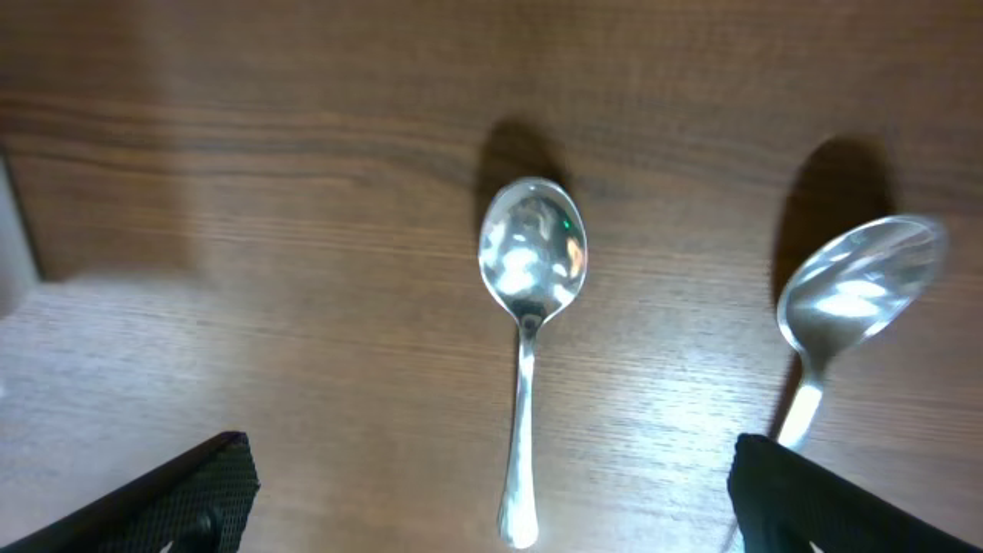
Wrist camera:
Query: Against the spoon at (851, 289), is the long shiny metal handle at (516, 513) farther from or nearer to the camera? Reply farther or closer.
Result: Farther.
Query: I'm trying to figure out the layout here. Is the spoon at (851, 289) on the left or the right of the long shiny metal handle at (516, 513) in the photo?
Result: Right.
Query: Picture-wise, does getting the spoon at (851, 289) to the long shiny metal handle at (516, 513) require moving it down or up?
Result: Down.
